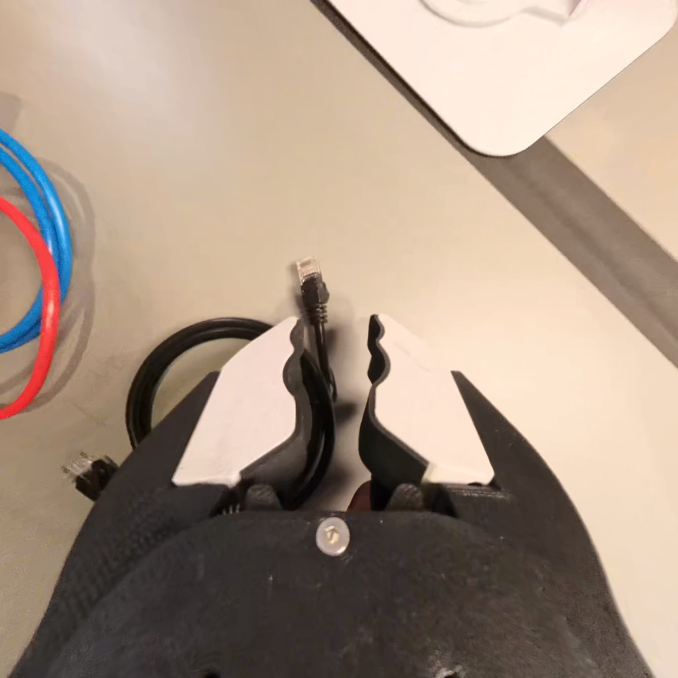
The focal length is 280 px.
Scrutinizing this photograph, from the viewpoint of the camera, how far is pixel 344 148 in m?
0.18

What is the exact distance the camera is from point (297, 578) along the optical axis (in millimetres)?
45

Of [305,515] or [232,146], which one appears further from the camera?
[232,146]

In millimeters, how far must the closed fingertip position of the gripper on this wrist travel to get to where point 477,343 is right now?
89

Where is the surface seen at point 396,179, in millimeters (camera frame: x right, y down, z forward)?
(37, -102, 182)

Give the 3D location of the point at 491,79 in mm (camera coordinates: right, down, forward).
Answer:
(97, -166, 182)

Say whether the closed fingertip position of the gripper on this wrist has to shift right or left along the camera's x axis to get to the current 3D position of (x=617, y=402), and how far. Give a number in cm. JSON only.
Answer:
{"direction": "right", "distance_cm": 16.2}

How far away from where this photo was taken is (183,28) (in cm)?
19.6

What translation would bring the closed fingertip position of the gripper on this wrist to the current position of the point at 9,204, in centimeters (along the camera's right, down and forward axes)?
(-17.8, -6.4, 1.1)

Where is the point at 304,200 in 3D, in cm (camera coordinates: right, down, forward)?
(-2.2, -8.9, 18.3)

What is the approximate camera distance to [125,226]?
0.605 feet

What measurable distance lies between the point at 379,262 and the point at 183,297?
0.12 metres

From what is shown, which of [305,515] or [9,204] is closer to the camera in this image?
[305,515]

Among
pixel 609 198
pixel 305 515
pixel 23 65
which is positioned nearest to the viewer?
pixel 305 515

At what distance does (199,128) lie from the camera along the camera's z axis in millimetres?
189

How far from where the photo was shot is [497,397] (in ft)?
0.55

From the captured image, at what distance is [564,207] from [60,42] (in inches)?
14.05

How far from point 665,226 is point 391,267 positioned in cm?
16.8

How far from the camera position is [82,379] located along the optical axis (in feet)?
0.58

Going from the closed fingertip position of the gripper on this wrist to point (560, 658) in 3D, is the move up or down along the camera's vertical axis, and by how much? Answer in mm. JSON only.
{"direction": "down", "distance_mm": 51}

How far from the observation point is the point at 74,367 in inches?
6.96

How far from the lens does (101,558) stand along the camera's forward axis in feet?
0.17

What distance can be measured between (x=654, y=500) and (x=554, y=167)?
0.665ft

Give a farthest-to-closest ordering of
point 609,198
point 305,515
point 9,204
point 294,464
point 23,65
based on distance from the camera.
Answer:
point 23,65 > point 609,198 > point 9,204 > point 294,464 > point 305,515

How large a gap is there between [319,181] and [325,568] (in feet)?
0.64

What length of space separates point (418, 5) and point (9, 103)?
28.4 centimetres

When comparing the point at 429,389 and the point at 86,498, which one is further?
the point at 86,498
